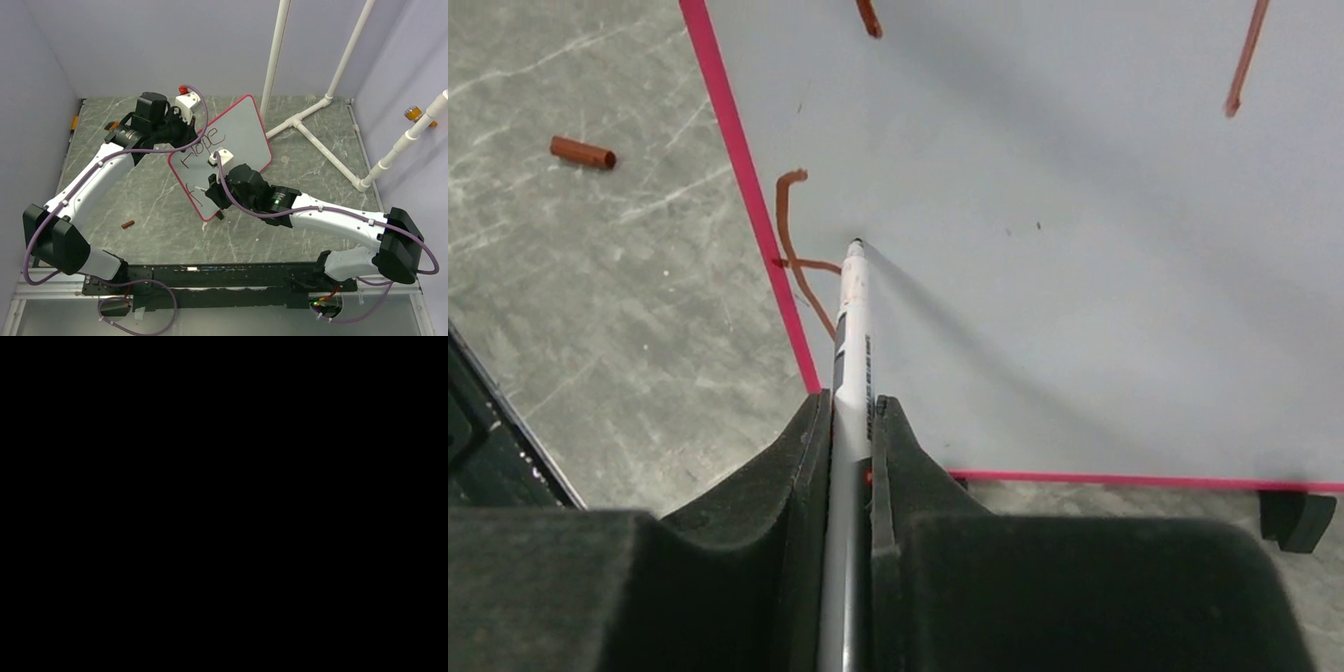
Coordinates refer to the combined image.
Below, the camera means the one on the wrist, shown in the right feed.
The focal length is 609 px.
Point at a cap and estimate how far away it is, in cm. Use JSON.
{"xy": [579, 152], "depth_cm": 36.9}
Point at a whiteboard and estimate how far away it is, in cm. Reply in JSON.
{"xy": [1115, 280], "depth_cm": 18.5}
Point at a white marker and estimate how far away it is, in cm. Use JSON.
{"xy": [848, 329], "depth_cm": 15.5}
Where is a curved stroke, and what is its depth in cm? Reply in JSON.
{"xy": [782, 211], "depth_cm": 17.7}
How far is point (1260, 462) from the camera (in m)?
0.25
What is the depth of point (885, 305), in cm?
20.3
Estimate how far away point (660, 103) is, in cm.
37.9
